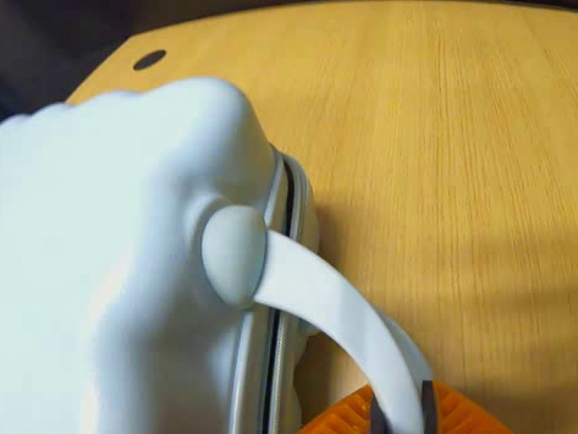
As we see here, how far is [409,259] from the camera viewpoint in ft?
0.71

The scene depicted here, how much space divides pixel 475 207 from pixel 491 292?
66 mm

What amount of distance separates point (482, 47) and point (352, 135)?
0.20 m

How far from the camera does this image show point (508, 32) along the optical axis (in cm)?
34.6

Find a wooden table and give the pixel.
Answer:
(560,201)

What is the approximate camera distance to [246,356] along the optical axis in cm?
14.2

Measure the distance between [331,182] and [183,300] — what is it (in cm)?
16.4

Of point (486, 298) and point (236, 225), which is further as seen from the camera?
point (486, 298)

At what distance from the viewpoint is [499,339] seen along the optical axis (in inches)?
6.91

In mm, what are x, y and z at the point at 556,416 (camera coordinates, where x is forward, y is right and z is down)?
(141, 129, 119)

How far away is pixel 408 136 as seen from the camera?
0.28m

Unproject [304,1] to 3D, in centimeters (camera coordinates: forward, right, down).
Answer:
(49.6, -0.3, -35.4)

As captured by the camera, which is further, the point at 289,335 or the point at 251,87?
the point at 251,87

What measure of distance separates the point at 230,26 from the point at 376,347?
1.734 ft

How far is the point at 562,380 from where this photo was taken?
151 millimetres

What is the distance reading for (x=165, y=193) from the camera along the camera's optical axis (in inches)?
5.41

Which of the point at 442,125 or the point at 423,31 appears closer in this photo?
the point at 442,125

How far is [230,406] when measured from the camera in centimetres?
13.5
